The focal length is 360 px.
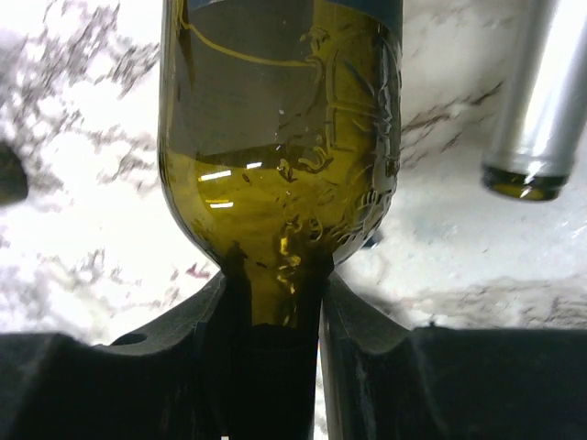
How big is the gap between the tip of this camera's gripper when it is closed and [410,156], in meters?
0.10

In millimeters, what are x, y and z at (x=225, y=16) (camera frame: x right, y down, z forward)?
(-16, -45, 79)

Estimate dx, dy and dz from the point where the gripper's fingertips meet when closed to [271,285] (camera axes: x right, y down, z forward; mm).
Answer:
(-1, -3, -52)

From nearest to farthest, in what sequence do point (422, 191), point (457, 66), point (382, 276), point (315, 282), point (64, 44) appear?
point (315, 282) < point (457, 66) < point (422, 191) < point (382, 276) < point (64, 44)

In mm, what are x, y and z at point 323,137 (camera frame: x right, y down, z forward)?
(6, -20, 83)

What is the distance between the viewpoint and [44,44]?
0.31 metres

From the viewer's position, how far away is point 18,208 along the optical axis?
0.42m

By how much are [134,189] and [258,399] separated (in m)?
0.26

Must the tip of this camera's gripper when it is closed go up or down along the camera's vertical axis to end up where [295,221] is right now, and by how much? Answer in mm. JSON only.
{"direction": "up", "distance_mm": 20}

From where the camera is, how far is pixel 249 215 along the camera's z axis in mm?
86

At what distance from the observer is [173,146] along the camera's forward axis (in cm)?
8.8

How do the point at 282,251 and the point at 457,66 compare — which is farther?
the point at 457,66

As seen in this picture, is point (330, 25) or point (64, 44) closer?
point (330, 25)

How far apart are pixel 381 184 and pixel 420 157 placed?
0.11m

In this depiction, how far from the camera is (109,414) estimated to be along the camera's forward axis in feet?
0.16

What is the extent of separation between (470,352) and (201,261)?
283mm

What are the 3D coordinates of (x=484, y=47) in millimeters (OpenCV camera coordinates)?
(85, -79, 161)

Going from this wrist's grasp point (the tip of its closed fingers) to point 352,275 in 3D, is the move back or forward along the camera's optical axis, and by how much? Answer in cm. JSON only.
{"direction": "forward", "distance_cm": 8.3}

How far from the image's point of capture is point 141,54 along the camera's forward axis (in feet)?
0.85

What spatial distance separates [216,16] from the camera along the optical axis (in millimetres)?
79

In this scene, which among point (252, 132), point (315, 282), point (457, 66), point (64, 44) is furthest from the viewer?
point (64, 44)

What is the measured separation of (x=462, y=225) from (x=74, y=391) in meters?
0.19

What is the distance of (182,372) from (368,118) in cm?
7.0

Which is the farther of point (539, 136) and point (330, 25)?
point (539, 136)

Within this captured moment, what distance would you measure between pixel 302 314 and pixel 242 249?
1.06 inches

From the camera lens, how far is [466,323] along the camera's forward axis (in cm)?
20.6

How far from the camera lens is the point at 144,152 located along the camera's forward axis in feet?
0.95
